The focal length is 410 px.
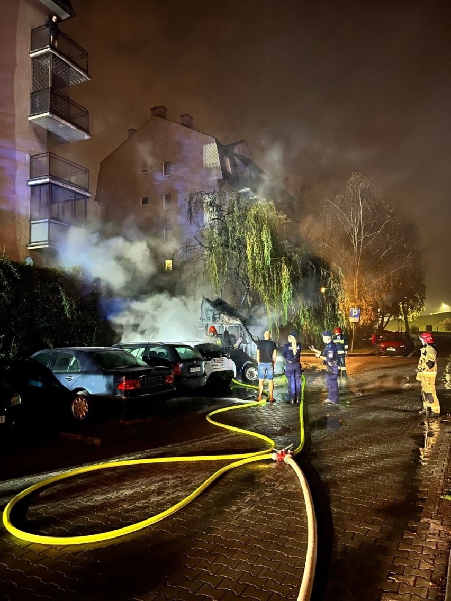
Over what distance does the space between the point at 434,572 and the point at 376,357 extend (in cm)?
2267

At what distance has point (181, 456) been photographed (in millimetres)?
5391

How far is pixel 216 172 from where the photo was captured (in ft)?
87.3

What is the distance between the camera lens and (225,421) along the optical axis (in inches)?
305

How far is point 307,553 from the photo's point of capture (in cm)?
304

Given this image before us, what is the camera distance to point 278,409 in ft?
29.3

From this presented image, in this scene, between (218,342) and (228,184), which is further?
(228,184)

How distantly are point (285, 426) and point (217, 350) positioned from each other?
16.0ft

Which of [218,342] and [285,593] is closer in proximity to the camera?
[285,593]

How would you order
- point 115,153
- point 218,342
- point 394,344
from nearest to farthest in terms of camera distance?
1. point 218,342
2. point 394,344
3. point 115,153

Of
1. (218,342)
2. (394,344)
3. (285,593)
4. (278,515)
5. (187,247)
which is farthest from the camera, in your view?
(394,344)

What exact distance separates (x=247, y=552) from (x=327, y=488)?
1.62 metres

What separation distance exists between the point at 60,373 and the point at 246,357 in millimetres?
6646

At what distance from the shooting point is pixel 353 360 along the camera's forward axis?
22.3 meters

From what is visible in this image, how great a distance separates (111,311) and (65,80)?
11.9m

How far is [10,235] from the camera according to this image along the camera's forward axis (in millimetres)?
17109

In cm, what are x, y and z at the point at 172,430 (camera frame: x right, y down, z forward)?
(-93, 229, 720)

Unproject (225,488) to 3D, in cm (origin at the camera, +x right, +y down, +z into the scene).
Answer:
(0, 208, 454)

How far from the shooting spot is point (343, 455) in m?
5.65

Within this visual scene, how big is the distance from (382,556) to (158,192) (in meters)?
27.5

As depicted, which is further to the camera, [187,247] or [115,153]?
[115,153]

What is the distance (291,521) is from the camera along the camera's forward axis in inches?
148

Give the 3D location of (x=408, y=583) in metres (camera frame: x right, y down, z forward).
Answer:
(1.27, 1.97, 2.85)
